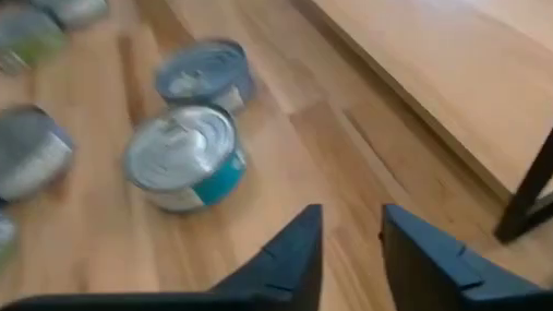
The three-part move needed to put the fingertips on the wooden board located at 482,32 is 12 centimetres right, 5 centimetres up and 20 centimetres forward.
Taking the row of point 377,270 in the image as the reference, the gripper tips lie above it.
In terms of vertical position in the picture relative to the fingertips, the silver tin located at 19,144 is further up.
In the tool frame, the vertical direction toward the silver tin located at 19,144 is down.
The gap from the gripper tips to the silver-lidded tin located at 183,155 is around 18 centimetres.
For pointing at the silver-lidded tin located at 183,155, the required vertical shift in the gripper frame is down.
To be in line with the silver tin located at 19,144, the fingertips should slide 26 centimetres left.
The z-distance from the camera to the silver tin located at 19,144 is 28 centimetres.
